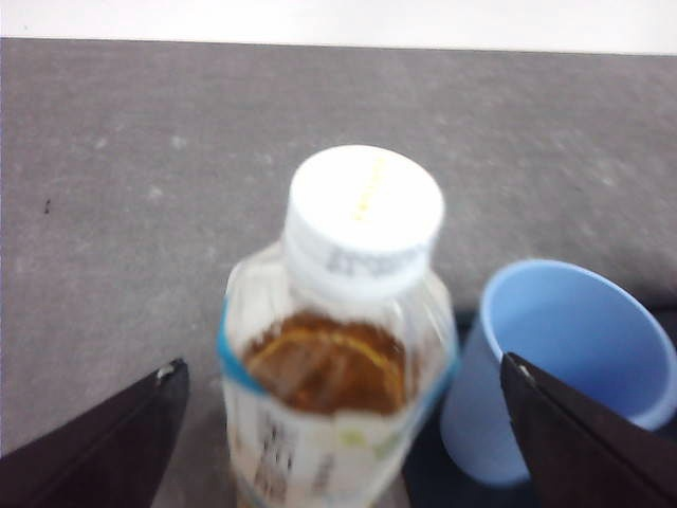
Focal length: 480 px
Question: Estimate the sideways and vertical offset of the white cap from the gripper's line of sight. [m] A rough figure will do. Number only. Positive means left and up.
Answer: (+0.00, +0.04)

Question: how far is the bottle away from the gripper tips
[m] A rough figure will do. Number only.
Answer: 0.01

Question: What distance is the white cap from the camera at (m)? A rough figure will do. Number only.
Answer: 0.10

